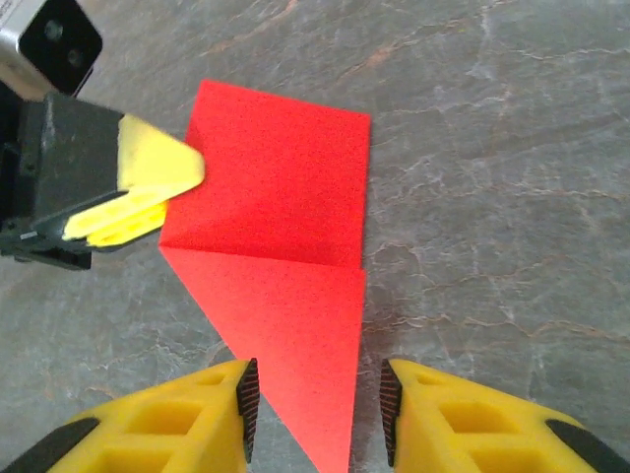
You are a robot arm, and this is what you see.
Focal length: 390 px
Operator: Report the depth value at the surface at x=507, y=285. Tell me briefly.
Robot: Roughly 6.1 inches from the viewpoint.
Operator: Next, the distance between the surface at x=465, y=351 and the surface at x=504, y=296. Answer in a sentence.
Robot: My estimate is 1.1 inches.
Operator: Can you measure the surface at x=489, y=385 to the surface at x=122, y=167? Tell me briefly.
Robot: Roughly 6.6 inches.
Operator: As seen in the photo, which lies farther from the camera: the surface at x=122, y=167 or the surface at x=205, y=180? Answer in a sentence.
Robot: The surface at x=205, y=180 is further.
